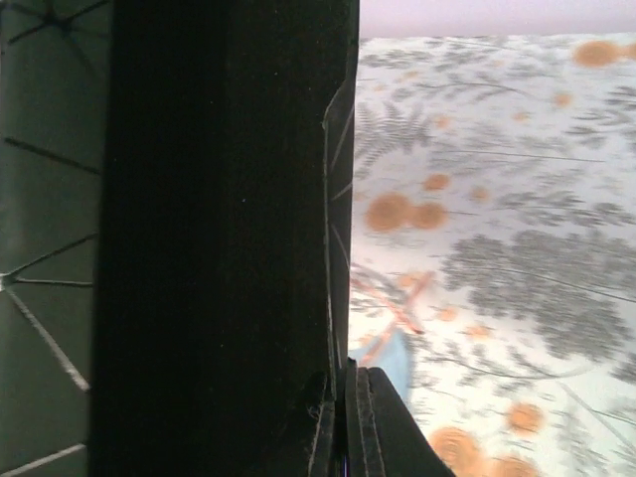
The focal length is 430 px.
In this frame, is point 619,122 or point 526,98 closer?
point 619,122

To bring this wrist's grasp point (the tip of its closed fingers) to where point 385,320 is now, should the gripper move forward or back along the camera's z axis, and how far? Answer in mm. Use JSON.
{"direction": "forward", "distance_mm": 262}

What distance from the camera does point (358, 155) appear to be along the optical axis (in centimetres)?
47.2

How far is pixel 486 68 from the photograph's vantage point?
46.3 centimetres

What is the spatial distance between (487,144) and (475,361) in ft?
0.70

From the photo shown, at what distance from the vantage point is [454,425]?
11.59 inches

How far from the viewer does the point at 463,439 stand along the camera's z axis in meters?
0.29

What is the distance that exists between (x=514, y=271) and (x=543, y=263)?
2.3 cm

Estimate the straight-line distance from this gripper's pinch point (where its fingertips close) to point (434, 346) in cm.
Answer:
25.4

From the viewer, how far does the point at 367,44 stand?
576 mm

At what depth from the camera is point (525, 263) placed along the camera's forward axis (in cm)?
33.3

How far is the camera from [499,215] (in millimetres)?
364

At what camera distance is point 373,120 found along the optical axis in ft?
1.61

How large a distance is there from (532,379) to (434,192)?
0.616 feet

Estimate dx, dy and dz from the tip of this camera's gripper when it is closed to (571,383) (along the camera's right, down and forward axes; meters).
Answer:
(0.165, 0.063, 0.183)

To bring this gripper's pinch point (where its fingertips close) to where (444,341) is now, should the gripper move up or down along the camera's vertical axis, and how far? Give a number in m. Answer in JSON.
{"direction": "down", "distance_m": 0.046}

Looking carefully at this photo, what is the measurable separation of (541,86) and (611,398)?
0.994ft

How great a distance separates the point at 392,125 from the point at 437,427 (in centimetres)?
31.6

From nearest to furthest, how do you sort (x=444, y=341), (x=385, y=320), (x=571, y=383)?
(x=571, y=383)
(x=444, y=341)
(x=385, y=320)

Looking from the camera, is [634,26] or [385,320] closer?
[385,320]

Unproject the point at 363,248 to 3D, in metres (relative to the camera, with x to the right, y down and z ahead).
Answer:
(0.043, 0.010, 0.405)

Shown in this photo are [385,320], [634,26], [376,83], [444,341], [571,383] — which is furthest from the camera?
[376,83]

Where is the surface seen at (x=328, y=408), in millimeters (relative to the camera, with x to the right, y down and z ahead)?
(2, 29, 73)

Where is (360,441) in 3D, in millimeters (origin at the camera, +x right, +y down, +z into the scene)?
(7, 31, 65)

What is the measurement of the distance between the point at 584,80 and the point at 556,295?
231mm

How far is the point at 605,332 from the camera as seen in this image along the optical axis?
28.5 centimetres

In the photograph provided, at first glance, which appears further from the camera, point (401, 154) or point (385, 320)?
point (401, 154)
